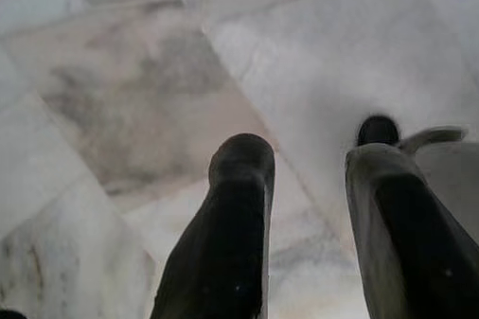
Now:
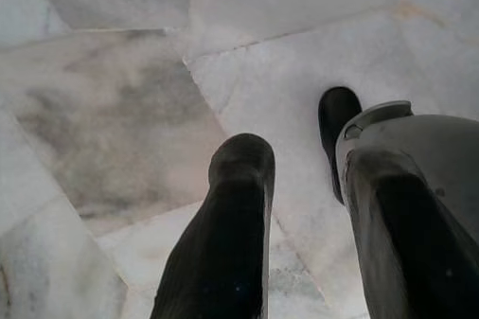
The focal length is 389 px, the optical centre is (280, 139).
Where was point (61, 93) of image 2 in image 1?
[83, 70]
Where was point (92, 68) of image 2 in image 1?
[113, 43]
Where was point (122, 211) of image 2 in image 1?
[147, 186]
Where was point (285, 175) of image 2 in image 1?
[309, 140]
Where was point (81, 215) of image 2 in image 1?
[108, 192]
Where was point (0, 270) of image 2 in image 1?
[32, 251]
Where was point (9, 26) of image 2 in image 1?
[32, 7]
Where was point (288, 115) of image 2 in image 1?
[309, 77]
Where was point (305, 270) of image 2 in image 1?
[334, 237]
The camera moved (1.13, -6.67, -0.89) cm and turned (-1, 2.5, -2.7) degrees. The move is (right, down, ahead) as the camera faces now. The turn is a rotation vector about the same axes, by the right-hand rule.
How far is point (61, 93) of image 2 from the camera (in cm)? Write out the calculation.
Same point in image 1: (83, 70)
Lens distortion: small
Corrected for the turn = (83, 70) rotated by (1, -2.5, 2.7) degrees = (64, 51)
Shift in y = 51 − 93 = -42 px
Pixels from centre = 51 − 139 = -88 px
Depth = (focal length × move down − pixels from centre × move ahead) / shift = (389 × (-6.67) − (-88) × (-0.89)) / (-42) = (-2594.63 − 78.32) / (-42) = -2672.95 / (-42) = 63.6 cm
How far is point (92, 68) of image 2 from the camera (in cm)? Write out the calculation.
Same point in image 1: (113, 43)
Lens distortion: small
Corrected for the turn = (113, 43) rotated by (1, -2.5, 2.7) degrees = (97, 25)
Shift in y = 25 − 68 = -43 px
Pixels from centre = 25 − 139 = -114 px
Depth = (focal length × move down − pixels from centre × move ahead) / shift = (389 × (-6.67) − (-114) × (-0.89)) / (-43) = (-2594.63 − 101.46) / (-43) = -2696.09 / (-43) = 62.7 cm
